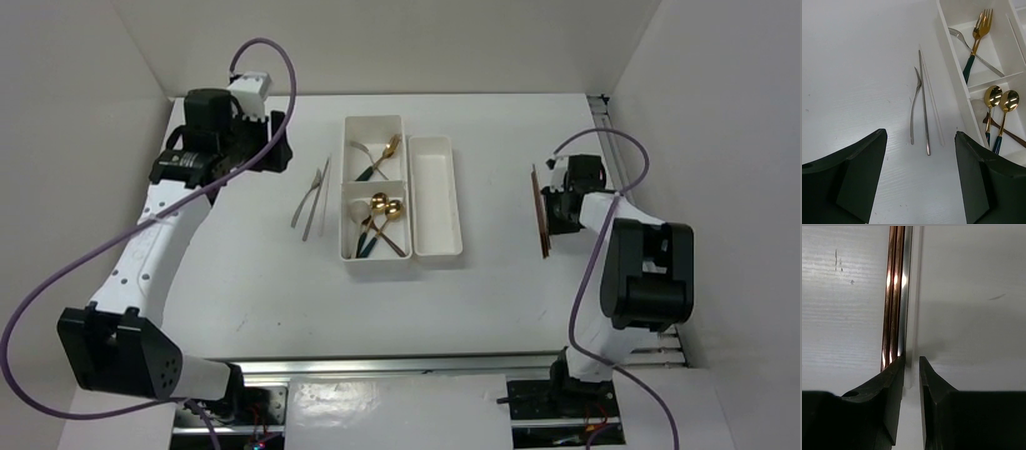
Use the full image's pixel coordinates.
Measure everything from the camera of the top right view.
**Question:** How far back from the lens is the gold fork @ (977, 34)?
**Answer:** Roughly 0.406 metres

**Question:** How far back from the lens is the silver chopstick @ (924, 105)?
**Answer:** Roughly 0.397 metres

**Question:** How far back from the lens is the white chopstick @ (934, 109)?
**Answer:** Roughly 0.398 metres

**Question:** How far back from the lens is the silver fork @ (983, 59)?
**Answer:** Roughly 0.403 metres

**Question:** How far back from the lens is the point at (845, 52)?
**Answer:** Roughly 0.411 metres

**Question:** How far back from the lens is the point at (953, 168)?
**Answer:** Roughly 0.385 metres

